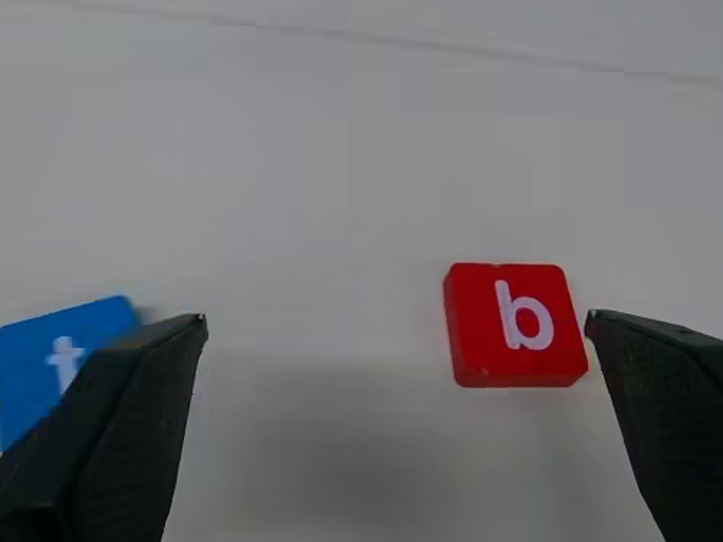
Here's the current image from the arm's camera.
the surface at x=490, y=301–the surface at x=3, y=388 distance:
11.4 cm
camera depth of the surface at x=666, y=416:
8.2 cm
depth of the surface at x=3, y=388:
11.7 cm
